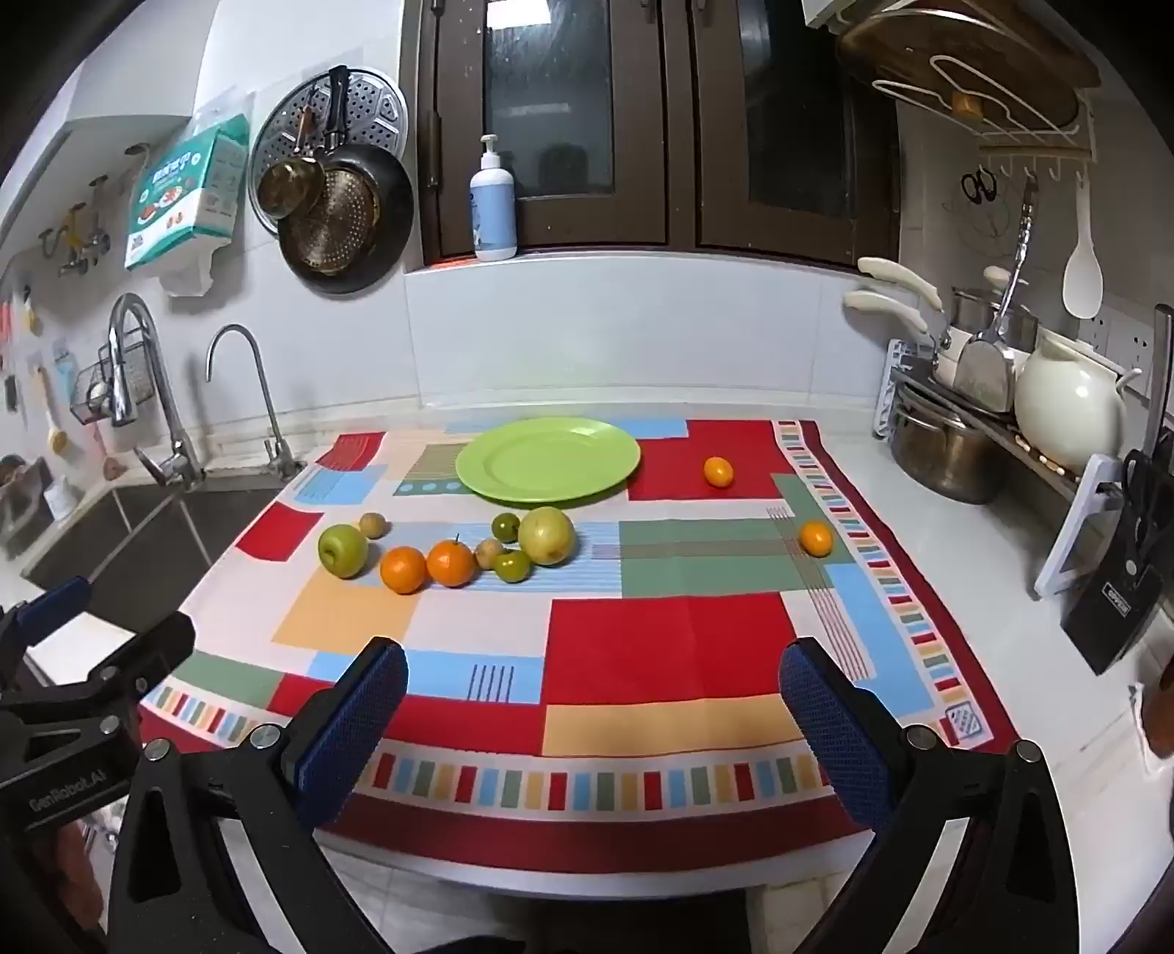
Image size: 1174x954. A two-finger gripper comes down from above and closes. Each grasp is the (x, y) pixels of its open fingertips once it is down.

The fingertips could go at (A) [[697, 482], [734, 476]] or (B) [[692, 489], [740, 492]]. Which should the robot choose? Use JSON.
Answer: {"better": "A", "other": "misses"}

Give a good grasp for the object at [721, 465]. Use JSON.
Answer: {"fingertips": [[693, 477], [740, 483]]}

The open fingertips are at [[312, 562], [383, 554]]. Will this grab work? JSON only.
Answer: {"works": true}

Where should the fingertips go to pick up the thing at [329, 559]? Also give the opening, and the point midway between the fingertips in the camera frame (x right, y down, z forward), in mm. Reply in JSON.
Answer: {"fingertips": [[316, 561], [378, 556]], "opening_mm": 67, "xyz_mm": [-230, 50, 375]}

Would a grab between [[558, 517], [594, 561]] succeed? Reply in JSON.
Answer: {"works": false, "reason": "slips"}

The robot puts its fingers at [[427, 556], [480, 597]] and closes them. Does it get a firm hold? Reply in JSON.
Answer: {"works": true}

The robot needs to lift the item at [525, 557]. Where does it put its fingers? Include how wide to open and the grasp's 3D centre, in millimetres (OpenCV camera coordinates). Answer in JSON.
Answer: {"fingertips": [[476, 540], [486, 594]], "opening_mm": 77, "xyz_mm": [-96, 52, 378]}

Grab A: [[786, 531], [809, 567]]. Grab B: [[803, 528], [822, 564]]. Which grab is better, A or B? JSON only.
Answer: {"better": "B", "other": "slips"}

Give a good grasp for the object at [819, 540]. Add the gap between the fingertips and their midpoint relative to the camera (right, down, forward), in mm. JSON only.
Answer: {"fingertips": [[789, 553], [836, 537]], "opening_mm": 64, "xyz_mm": [209, 38, 393]}

